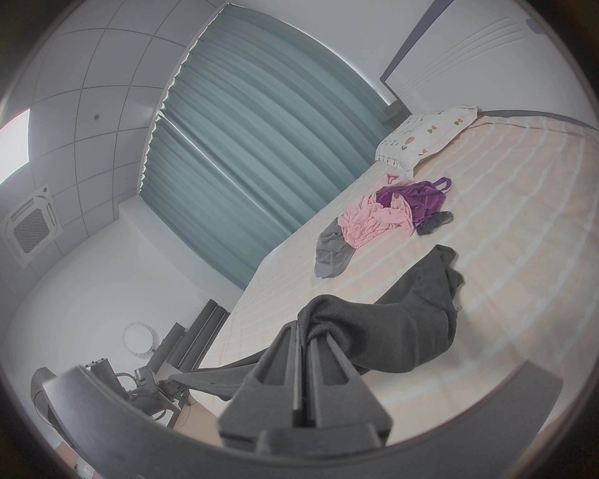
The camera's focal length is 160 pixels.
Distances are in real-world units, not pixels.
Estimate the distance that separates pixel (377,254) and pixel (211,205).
220.2 cm
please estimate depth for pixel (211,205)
202.8 cm
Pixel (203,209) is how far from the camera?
209.6 cm
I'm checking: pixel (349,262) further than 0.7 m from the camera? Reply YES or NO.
NO
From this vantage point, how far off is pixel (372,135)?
128.3 cm
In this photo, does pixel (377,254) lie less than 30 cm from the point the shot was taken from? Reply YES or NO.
NO
